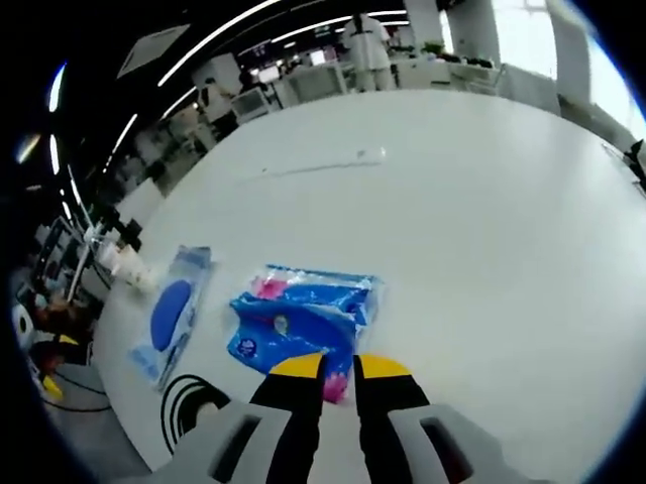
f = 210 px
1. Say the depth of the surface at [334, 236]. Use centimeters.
roughly 23.7 cm
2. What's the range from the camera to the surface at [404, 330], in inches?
roughly 6.2 in
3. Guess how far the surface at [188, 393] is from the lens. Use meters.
roughly 0.156 m
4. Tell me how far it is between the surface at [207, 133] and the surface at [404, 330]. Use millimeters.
roughly 4232 mm
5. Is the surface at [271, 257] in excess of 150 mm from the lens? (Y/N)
Y
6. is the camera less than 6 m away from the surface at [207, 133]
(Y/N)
Y
